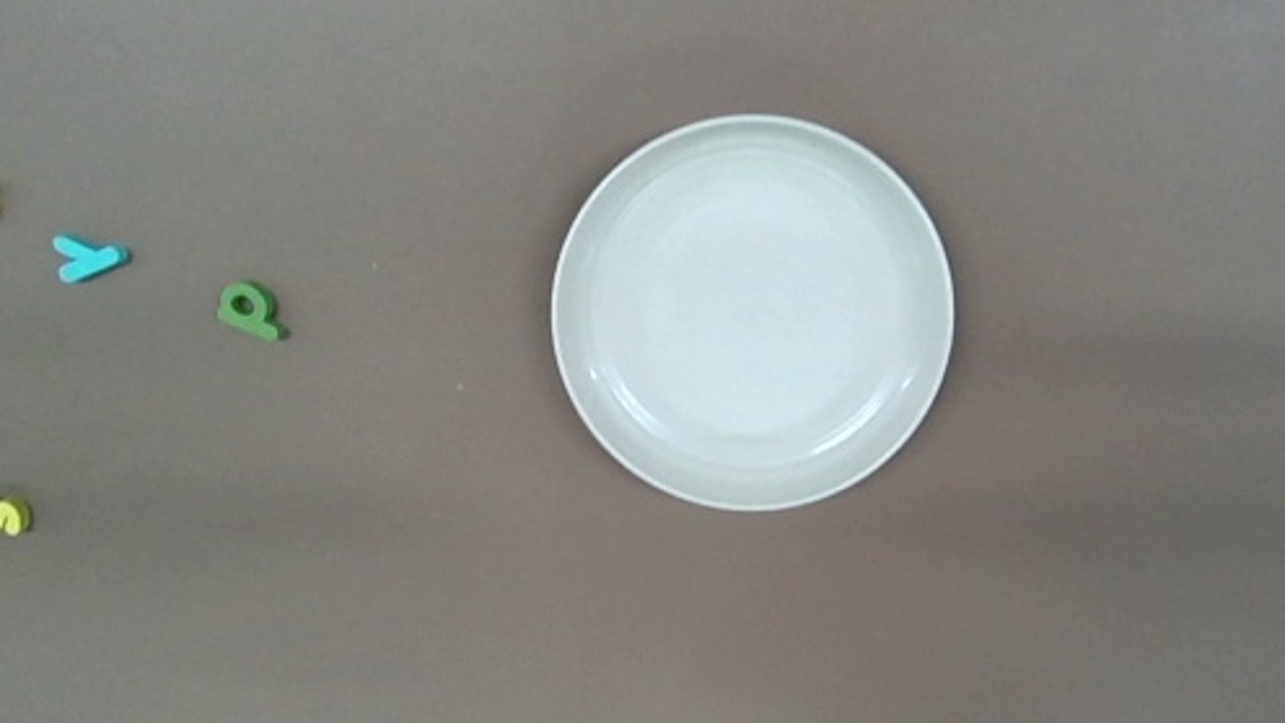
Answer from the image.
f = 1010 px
> Please work out how wide the beige plate located at <750, 314> is. Report lengths in inches.
about 7.8 inches
